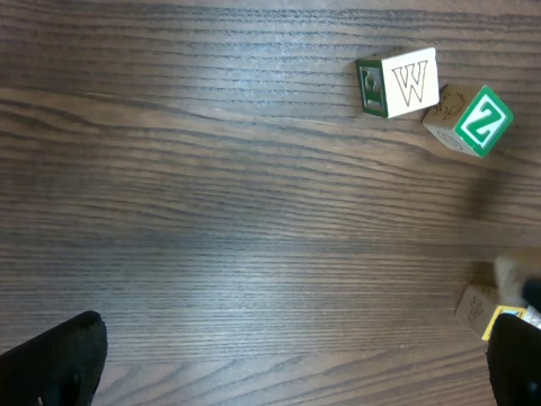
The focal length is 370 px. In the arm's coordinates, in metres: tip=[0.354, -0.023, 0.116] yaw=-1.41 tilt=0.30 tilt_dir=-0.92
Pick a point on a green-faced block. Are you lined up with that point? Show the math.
Green-faced block: at (469, 120)
Spot straight below the gripper: (232, 196)
Gap right in the image ≈ 0.128 m
Gap up in the image ≈ 0.044 m
Image right, in the arm's axes = (cos(yaw), sin(yaw)) = (cos(-1.41), sin(-1.41)) = (0.160, -0.987)
Image up, in the arm's axes = (-sin(yaw), cos(yaw)) = (0.987, 0.160)
Move = gap right × image right + gap up × image up = 0.128 × (0.160, -0.987) + 0.044 × (0.987, 0.160) = (0.064, -0.119) m
Target = tip + move = (0.354, -0.023) + (0.064, -0.119) = (0.418, -0.142) m
Distance to move = √(0.064² + (-0.119)²) = 0.135 m
Lined up (within 0.02 m)? 0.135 ≥ 0.02, so no
